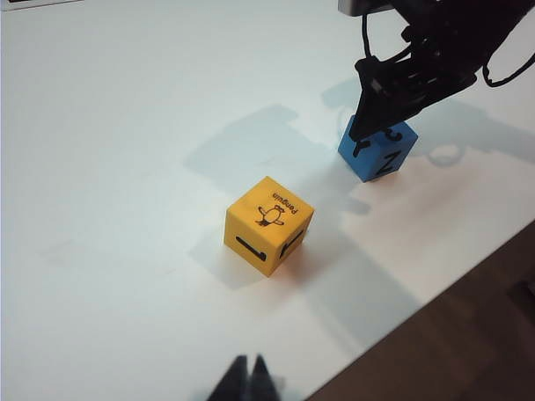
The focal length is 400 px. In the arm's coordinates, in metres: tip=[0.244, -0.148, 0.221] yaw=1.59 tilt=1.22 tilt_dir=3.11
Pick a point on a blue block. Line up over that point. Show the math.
Blue block: at (380, 153)
Going straight down, the gripper lands: below the picture
Error right in the picture ≈ 0.114 m
Error up in the picture ≈ 0.260 m
Picture right, in the arm's axes = (cos(yaw), sin(yaw)) = (cos(1.59), sin(1.59)) = (-0.019, 1.000)
Picture up, in the arm's axes = (-sin(yaw), cos(yaw)) = (-1.000, -0.019)
Move = error right × picture right + error up × picture up = 0.114 × (-0.019, 1.000) + 0.260 × (-1.000, -0.019) = (-0.262, 0.109) m
New position = tip + move = (0.244, -0.148) + (-0.262, 0.109) = (-0.018, -0.039) m
Distance to move = √((-0.262)² + 0.109²) = 0.284 m
Lined up to begin with (within 0.02 m)? 0.284 ≥ 0.02, so no
